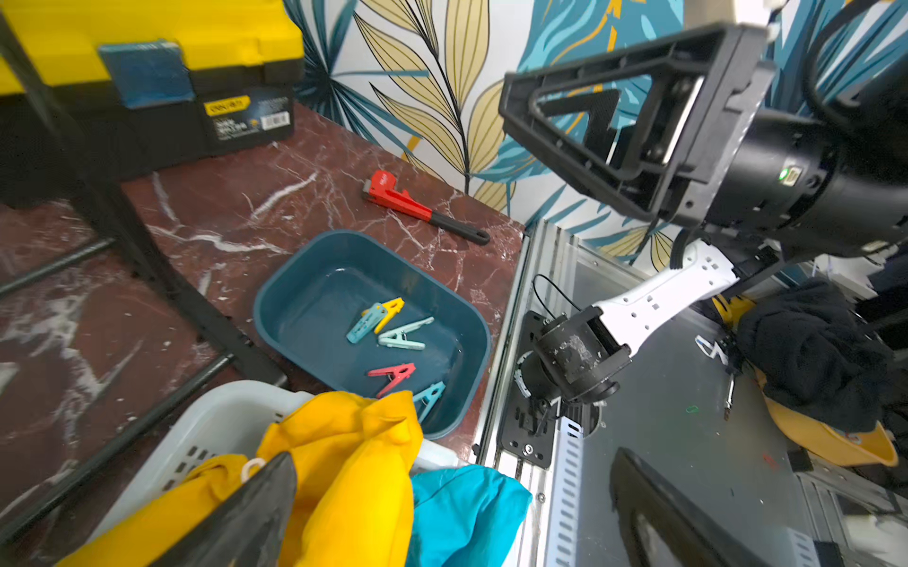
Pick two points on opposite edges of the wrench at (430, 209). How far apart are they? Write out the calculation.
Actual size ≈ 22.1 cm
Opposite edges: (366, 181), (490, 236)
Size in the image = √((490 - 366)² + (236 - 181)²) = 136 px
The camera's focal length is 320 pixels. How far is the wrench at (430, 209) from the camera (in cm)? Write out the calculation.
Depth = focal length × actual size / size in the image = 320 × 22.1 / 136 = 52.0 cm
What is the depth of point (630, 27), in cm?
39.6
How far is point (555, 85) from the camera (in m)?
0.13
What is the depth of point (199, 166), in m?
0.45
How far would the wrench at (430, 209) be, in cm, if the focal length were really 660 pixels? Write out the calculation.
Depth = focal length × actual size / size in the image = 660 × 22.1 / 136 = 107.3 cm
